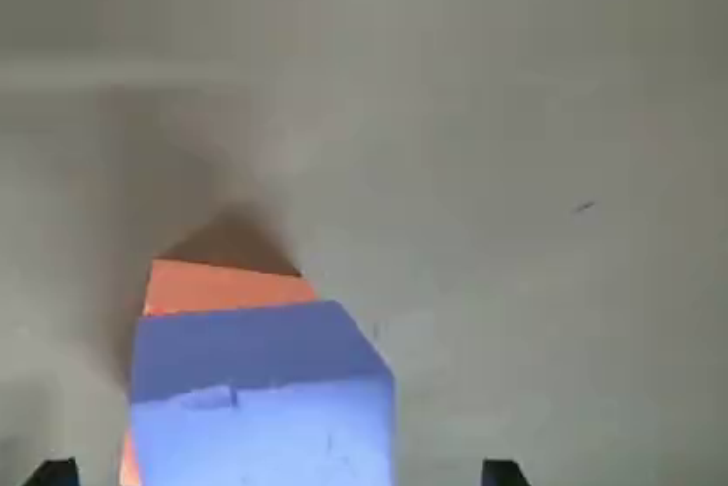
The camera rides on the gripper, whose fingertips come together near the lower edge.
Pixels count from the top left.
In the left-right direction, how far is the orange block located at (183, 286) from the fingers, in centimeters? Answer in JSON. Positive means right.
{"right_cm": -4.3}
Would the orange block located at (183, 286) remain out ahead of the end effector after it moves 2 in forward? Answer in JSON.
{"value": true}
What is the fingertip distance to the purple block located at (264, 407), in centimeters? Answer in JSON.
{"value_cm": 2.0}
